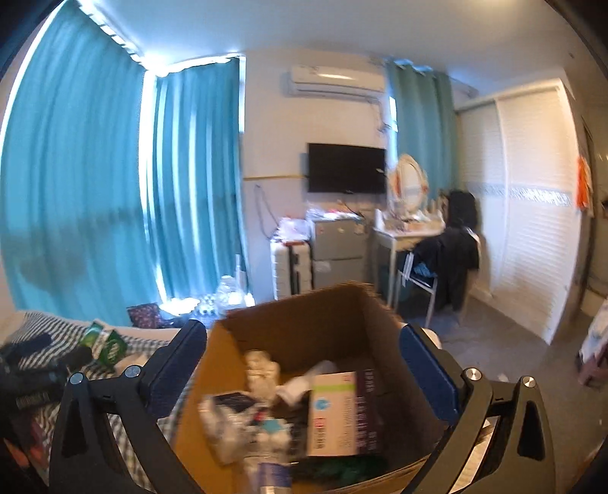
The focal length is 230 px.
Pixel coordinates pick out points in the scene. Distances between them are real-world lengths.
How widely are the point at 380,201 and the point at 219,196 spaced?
1454 mm

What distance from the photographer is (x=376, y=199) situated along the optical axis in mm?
2028

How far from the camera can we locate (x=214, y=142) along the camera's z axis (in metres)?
1.809

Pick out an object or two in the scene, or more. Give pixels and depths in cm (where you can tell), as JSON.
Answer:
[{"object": "open cardboard box", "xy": [288, 315], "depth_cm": 33.6}, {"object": "white wardrobe", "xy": [532, 208]}, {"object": "clear bottle", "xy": [266, 471]}, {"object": "dark television", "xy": [346, 167], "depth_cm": 189.2}, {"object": "dark small packet", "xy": [231, 403]}]

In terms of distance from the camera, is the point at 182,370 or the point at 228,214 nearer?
the point at 182,370

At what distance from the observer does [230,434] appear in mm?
182

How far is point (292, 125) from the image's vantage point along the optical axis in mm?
1812

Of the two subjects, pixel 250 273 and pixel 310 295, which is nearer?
pixel 310 295

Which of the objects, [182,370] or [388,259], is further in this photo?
[388,259]

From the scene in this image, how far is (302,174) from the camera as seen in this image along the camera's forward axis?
1927mm

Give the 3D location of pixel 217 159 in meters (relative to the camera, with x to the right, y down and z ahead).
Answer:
(-0.755, -0.834, 1.855)

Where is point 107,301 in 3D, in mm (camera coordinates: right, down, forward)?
(-1286, 310, 1120)

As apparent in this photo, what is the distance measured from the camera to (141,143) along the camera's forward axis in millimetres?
1595

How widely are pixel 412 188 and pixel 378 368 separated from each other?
204.2cm

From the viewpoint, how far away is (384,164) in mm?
1925

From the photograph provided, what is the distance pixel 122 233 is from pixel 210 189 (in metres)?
0.859

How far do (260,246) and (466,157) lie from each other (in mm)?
2282

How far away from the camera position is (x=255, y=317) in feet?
1.093
